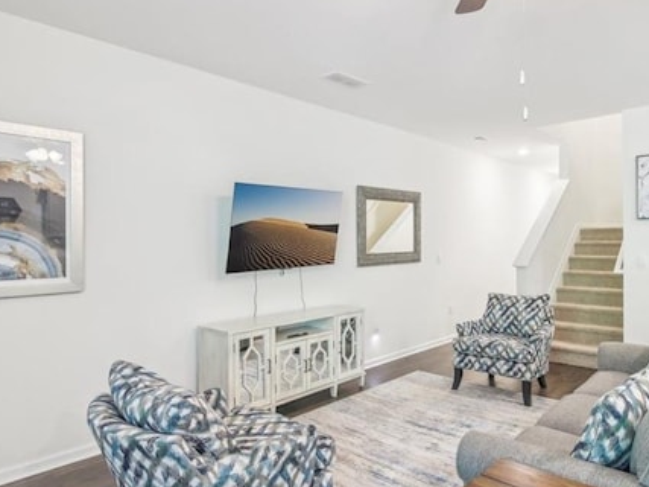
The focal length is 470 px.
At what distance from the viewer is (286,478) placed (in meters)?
1.90

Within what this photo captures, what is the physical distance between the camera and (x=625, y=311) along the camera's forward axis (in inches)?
163

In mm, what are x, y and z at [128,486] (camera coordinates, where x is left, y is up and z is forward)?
(692, -866, 1772)

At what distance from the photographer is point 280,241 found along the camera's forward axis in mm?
3869

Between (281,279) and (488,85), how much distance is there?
7.66 ft

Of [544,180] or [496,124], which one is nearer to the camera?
[496,124]

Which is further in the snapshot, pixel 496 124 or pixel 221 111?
pixel 496 124

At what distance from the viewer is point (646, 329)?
4033 millimetres

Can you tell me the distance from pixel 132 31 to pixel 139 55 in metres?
0.35

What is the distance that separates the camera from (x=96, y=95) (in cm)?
307

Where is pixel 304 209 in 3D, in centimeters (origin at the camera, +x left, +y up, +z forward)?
(15, 29, 402)

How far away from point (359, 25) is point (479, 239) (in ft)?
14.9

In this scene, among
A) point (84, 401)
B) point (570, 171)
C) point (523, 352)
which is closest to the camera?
point (84, 401)

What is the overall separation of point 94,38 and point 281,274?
2.15m

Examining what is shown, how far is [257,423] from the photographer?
7.66 ft

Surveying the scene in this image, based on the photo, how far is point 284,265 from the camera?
3.95 m

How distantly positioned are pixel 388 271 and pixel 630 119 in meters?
2.74

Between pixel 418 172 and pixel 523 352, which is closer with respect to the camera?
pixel 523 352

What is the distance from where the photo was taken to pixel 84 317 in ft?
9.94

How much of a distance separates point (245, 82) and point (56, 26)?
4.24 feet

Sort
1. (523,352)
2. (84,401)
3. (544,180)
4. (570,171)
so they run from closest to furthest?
(84,401)
(523,352)
(570,171)
(544,180)

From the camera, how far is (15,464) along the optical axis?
281 centimetres

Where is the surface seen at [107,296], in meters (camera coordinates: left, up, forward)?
(1.35, -0.33, 3.12)
